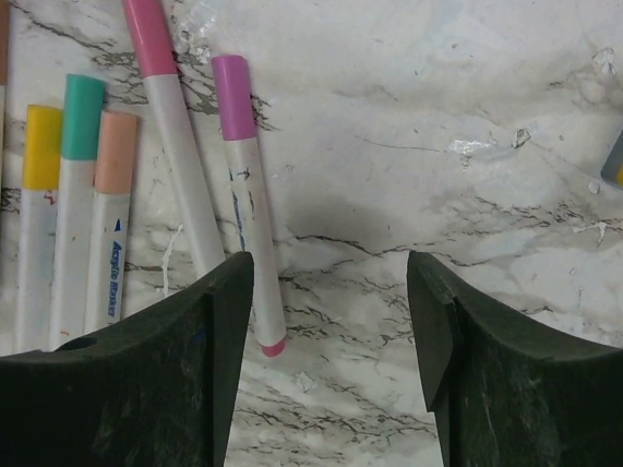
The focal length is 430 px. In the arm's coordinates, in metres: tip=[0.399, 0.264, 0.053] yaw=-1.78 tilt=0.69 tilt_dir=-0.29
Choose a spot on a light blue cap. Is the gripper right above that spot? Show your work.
Light blue cap: at (84, 93)
Where the gripper would land: (327, 235)
Offset right in the picture ≈ -0.087 m
Offset up in the picture ≈ 0.058 m
Picture right, in the arm's axes = (cos(yaw), sin(yaw)) = (cos(-1.78), sin(-1.78)) = (-0.208, -0.978)
Picture up, in the arm's axes = (-sin(yaw), cos(yaw)) = (0.978, -0.208)
Move = offset right * picture right + offset up * picture up = -0.087 * (-0.208, -0.978) + 0.058 * (0.978, -0.208) = (0.075, 0.073) m
New position = tip + move = (0.399, 0.264) + (0.075, 0.073) = (0.474, 0.337) m
Distance to move = sqrt(0.075^2 + 0.073^2) = 0.105 m
Lined up (within 0.02 m)? 0.105 >= 0.02, so no
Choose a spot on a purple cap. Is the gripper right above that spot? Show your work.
Purple cap: at (230, 69)
Where the gripper would land: (327, 235)
Offset right in the picture ≈ -0.035 m
Offset up in the picture ≈ 0.066 m
Picture right, in the arm's axes = (cos(yaw), sin(yaw)) = (cos(-1.78), sin(-1.78)) = (-0.208, -0.978)
Picture up, in the arm's axes = (-sin(yaw), cos(yaw)) = (0.978, -0.208)
Move = offset right * picture right + offset up * picture up = -0.035 * (-0.208, -0.978) + 0.066 * (0.978, -0.208) = (0.072, 0.021) m
New position = tip + move = (0.399, 0.264) + (0.072, 0.021) = (0.471, 0.285) m
Distance to move = sqrt(0.072^2 + 0.021^2) = 0.075 m
Lined up (within 0.02 m)? 0.075 >= 0.02, so no
